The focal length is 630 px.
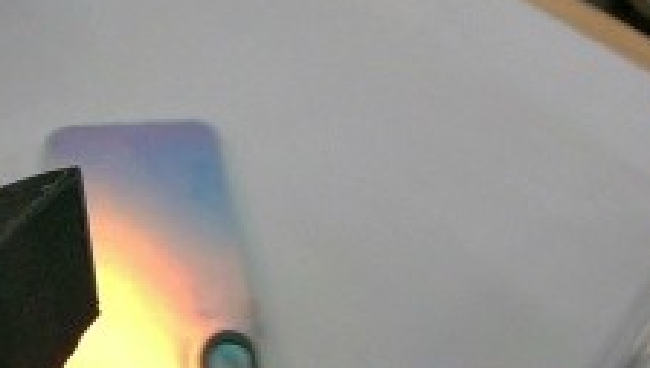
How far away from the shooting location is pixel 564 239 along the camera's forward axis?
0.971ft

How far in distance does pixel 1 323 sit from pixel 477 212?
251 mm

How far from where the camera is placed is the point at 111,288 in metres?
0.232

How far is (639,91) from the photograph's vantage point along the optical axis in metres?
0.401

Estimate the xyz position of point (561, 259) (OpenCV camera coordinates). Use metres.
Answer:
(0.107, 0.034, 0.287)

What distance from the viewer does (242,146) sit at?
29.7cm

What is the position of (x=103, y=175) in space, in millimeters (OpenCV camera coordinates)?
(-94, -4, 268)

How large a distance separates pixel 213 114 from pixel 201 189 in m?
0.052

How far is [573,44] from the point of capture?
1.400ft

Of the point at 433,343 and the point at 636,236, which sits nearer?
the point at 433,343

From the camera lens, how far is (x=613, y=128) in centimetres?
36.7

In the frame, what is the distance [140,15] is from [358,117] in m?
0.138

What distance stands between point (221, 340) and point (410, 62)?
8.50 inches

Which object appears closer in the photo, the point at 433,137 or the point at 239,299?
the point at 239,299

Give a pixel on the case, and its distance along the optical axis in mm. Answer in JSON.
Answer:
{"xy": [152, 297], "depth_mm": 232}

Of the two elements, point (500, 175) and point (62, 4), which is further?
point (62, 4)

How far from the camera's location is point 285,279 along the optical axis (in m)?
0.251

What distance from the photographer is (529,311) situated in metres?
0.263
